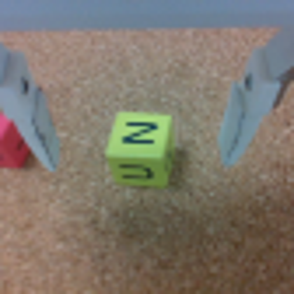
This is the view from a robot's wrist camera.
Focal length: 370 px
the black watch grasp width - not visible
